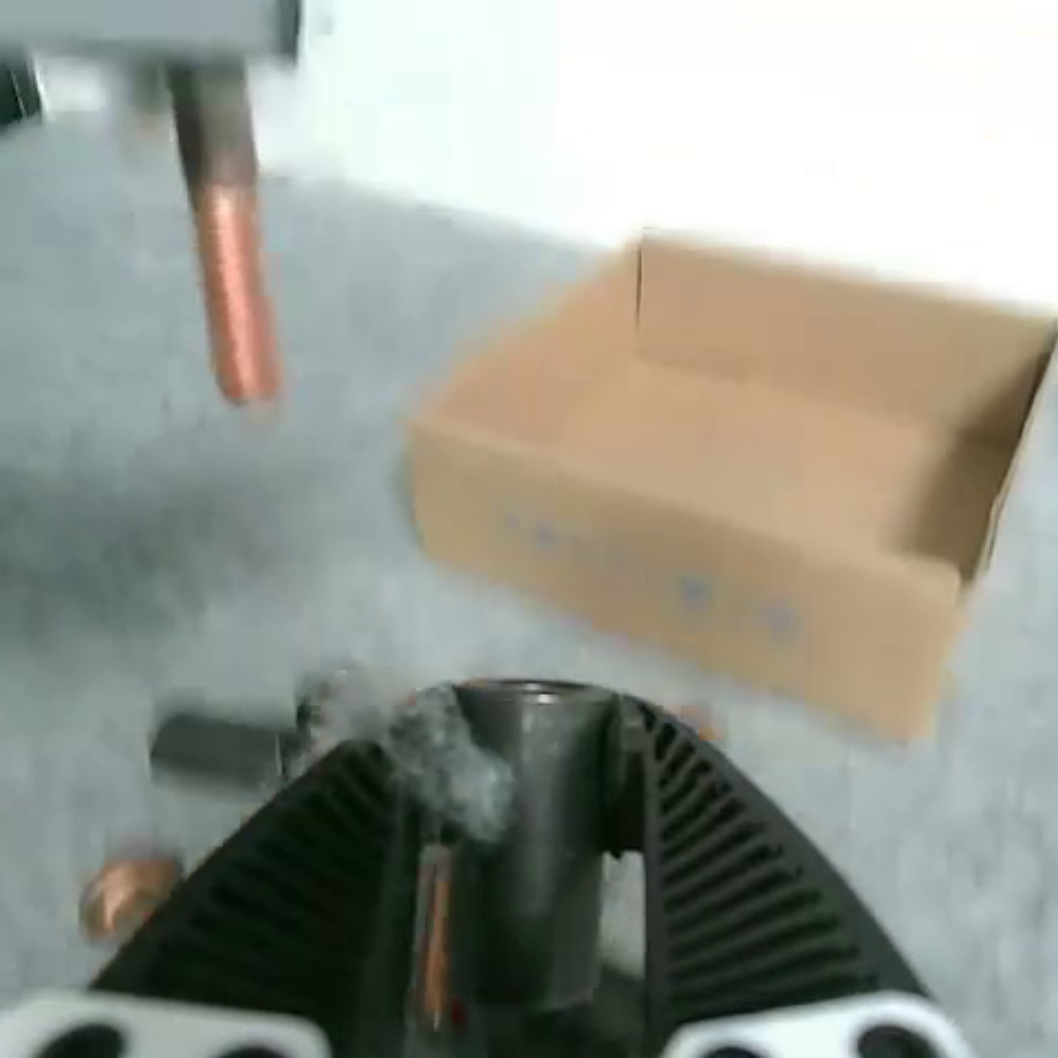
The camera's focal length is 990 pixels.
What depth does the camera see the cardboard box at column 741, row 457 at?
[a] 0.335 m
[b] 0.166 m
[a] 0.335 m
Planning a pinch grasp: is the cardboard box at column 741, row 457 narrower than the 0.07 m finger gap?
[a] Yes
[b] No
[b] No
